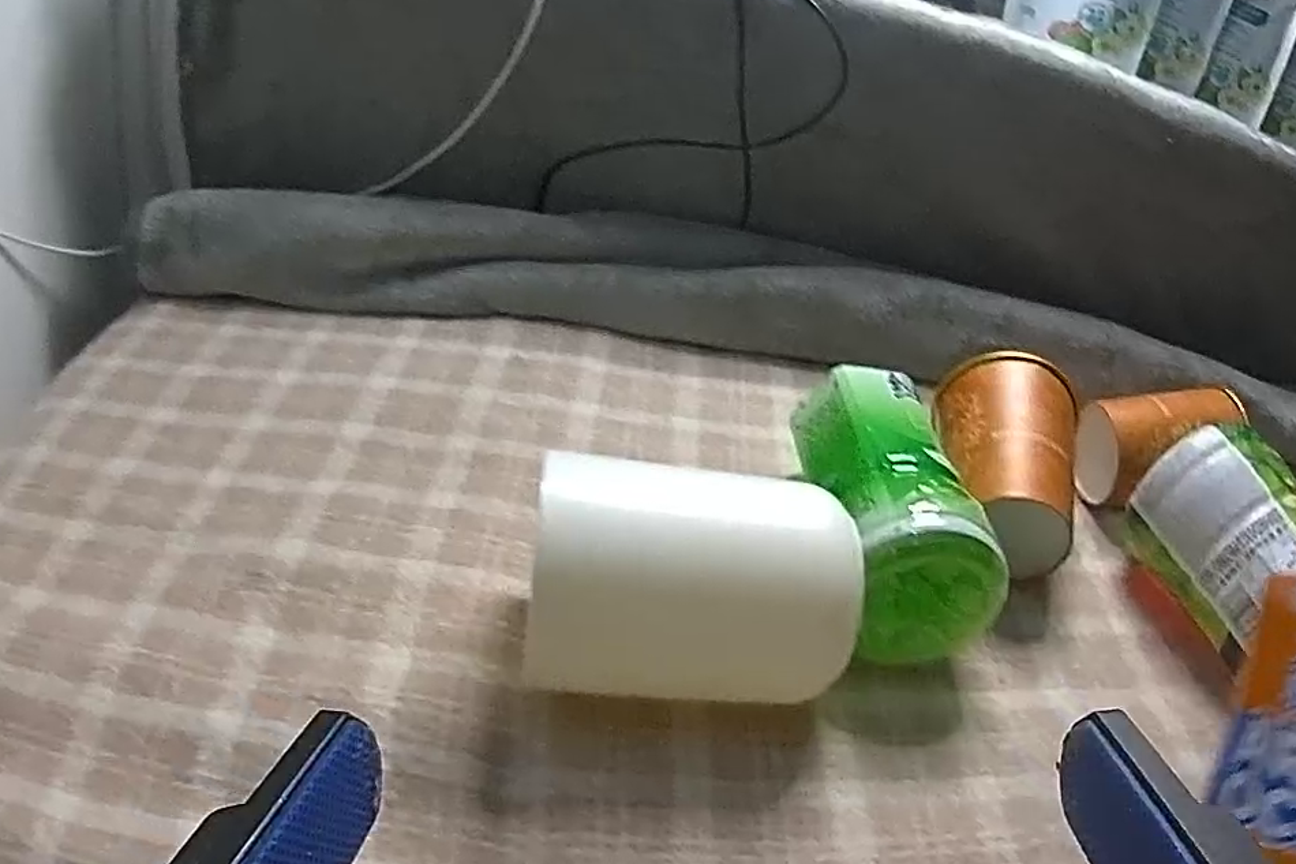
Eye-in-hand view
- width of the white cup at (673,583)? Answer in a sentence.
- That'd be about 2.6 in.
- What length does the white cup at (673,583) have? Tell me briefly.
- Approximately 3.7 in.
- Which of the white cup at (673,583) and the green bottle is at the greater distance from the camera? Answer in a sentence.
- The green bottle is further away.
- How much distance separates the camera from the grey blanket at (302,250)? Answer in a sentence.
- It's 15.3 in away.
